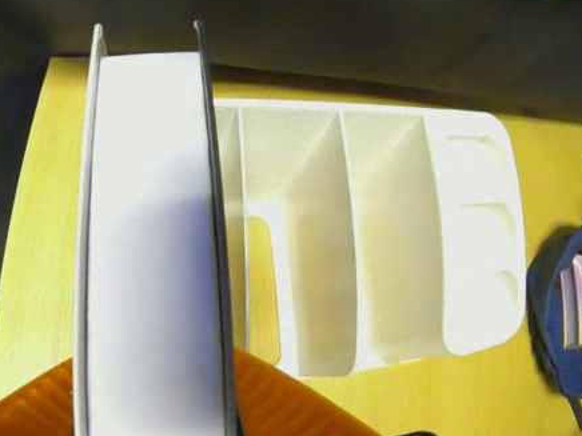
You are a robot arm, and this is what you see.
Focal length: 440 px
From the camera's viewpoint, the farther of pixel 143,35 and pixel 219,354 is pixel 143,35.
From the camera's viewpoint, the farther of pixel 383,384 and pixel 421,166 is pixel 383,384.
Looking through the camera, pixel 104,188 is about 109 millimeters away.
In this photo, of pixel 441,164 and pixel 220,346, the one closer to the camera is pixel 220,346.
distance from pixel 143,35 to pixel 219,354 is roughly 362 millimeters
